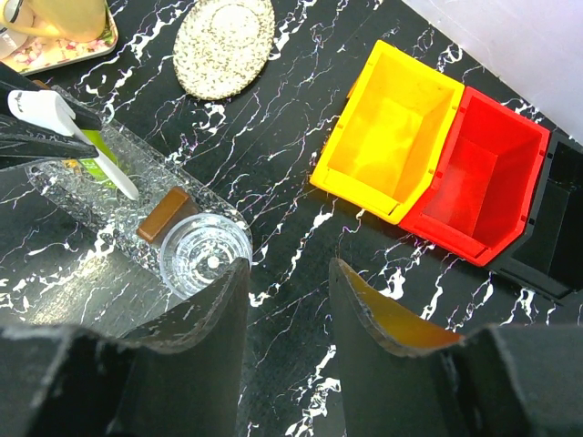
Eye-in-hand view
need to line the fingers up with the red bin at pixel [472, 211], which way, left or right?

To bring the tool in line with the red bin at pixel [472, 211], nudge it right.

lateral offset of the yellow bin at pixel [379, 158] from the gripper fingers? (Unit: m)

The TCP must translate sideways to align with the yellow bin at pixel [379, 158], by 0.115 m right.

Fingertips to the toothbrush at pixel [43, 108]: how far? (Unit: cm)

Measured at the fingertips, my distance to the toothbrush at pixel [43, 108] is 15.1 cm.

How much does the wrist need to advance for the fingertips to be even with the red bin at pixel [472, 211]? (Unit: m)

The along-axis distance from the fingertips to the red bin at pixel [472, 211] works out to 0.239 m.

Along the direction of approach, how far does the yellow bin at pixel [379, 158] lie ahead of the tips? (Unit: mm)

Looking down the gripper's axis, the fingertips are behind the yellow bin at pixel [379, 158] by 289 mm.

